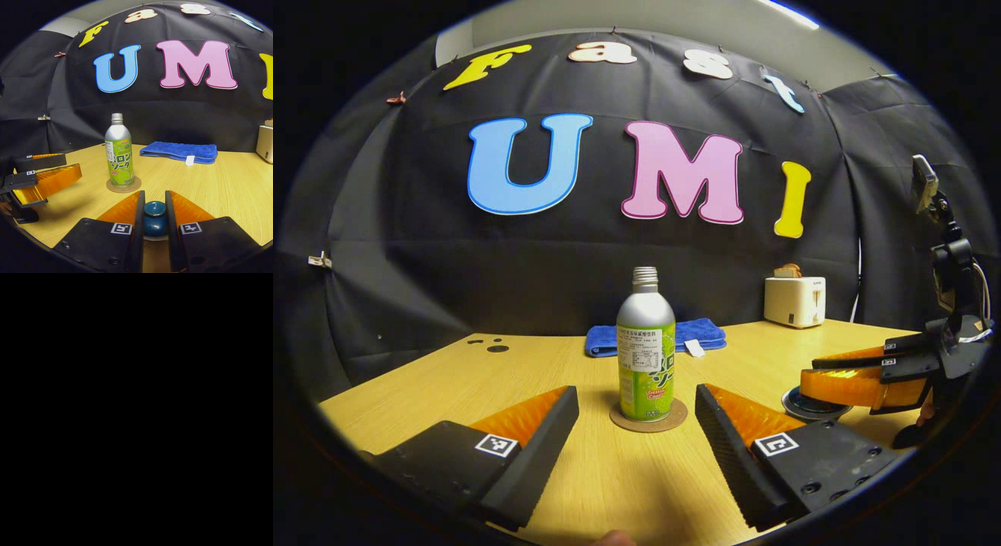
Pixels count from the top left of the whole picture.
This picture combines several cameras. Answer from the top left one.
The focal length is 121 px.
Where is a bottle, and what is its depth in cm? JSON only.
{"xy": [118, 151], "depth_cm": 27.5}
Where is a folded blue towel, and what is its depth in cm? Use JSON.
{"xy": [180, 151], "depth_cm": 58.7}
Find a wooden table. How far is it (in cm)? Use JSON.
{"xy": [244, 189], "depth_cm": 23.2}
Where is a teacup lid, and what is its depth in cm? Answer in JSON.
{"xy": [155, 222], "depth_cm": 8.6}
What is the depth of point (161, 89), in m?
0.58
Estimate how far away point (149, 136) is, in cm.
72.5
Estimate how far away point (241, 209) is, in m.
0.16
